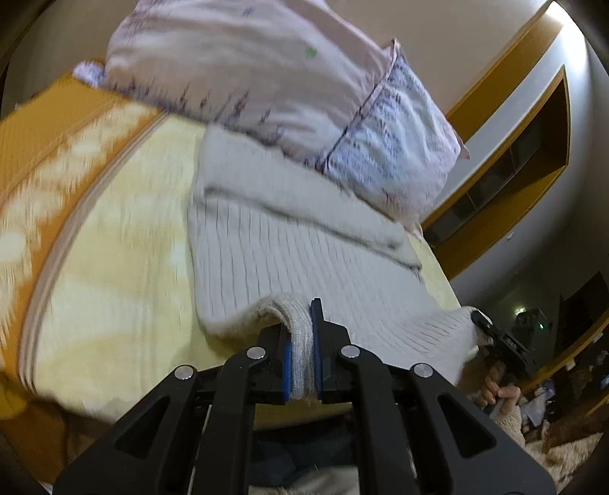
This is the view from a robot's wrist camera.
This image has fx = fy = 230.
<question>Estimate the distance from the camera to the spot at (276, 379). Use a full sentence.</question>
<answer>The scene depth at the spot at (276, 379) is 3 in.</answer>
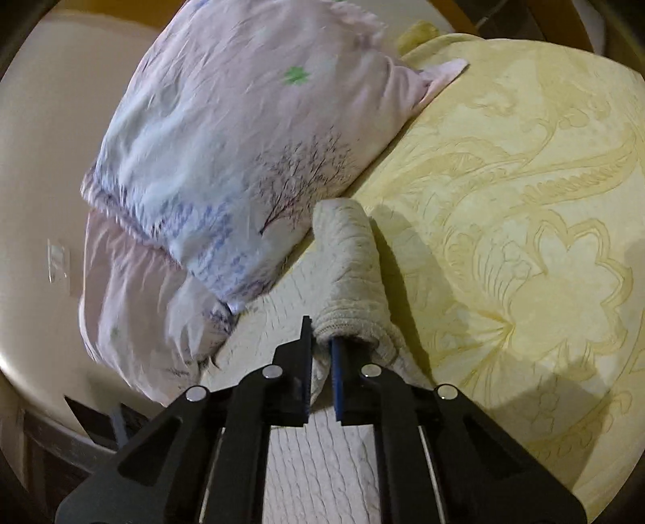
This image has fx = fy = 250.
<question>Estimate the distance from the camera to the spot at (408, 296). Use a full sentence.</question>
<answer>The scene depth at the spot at (408, 296) is 6 in.</answer>
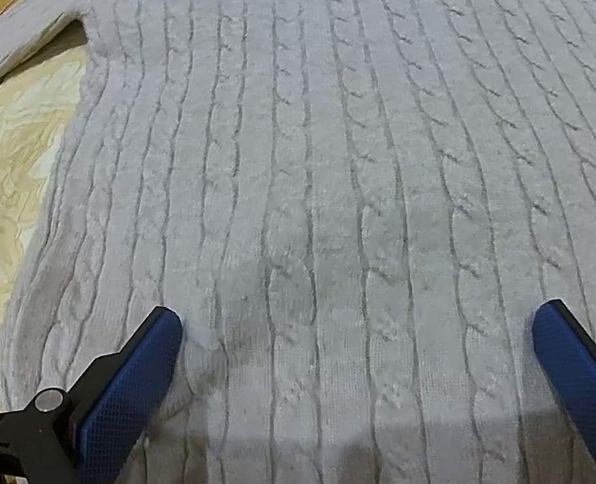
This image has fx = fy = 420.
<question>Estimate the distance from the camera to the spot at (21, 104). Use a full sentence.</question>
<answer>The scene depth at the spot at (21, 104) is 8 in.</answer>
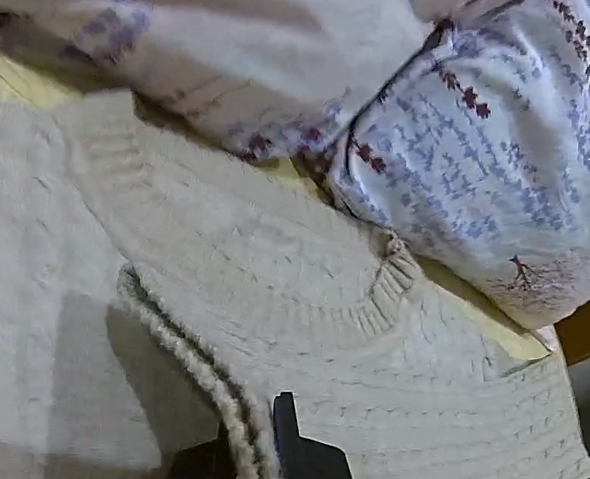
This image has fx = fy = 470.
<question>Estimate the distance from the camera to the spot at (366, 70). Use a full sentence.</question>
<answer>The scene depth at the spot at (366, 70) is 8 in.</answer>
